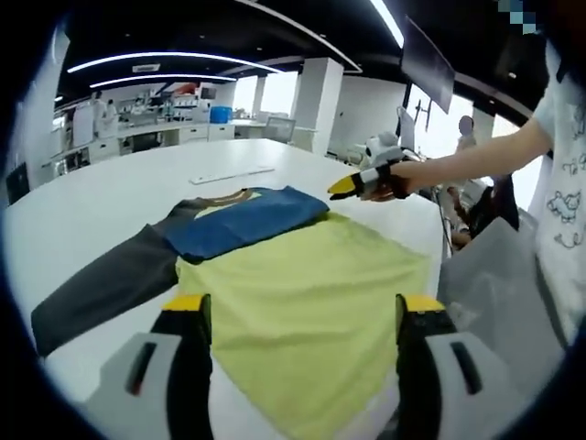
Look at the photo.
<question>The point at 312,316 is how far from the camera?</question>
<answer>Approximately 0.199 m.</answer>
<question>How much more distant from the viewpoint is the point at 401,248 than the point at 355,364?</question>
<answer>I'd say 0.203 m.</answer>
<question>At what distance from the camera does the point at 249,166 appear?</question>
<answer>Estimated at 0.649 m.</answer>
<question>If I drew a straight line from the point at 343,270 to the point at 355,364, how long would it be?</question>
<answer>Estimated: 0.145 m.</answer>
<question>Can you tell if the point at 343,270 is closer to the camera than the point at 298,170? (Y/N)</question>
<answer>Y.</answer>
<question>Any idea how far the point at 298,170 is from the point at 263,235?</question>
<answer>Around 0.450 m, point to point.</answer>
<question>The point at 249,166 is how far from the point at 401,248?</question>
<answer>That's roughly 0.543 m.</answer>
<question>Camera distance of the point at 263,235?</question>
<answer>Its depth is about 0.312 m.</answer>
